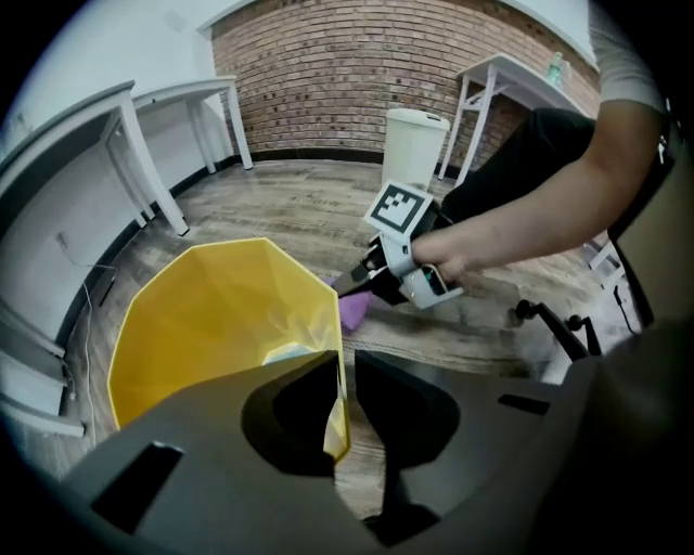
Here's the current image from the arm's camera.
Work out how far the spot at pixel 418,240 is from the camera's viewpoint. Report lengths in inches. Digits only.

7.4

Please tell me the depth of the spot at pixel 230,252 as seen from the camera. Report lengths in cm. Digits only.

14.2

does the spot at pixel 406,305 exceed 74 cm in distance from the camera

Nope

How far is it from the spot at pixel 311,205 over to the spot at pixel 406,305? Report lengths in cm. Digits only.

59.6

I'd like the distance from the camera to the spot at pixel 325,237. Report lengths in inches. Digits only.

22.7

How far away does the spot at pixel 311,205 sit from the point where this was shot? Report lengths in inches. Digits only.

28.4

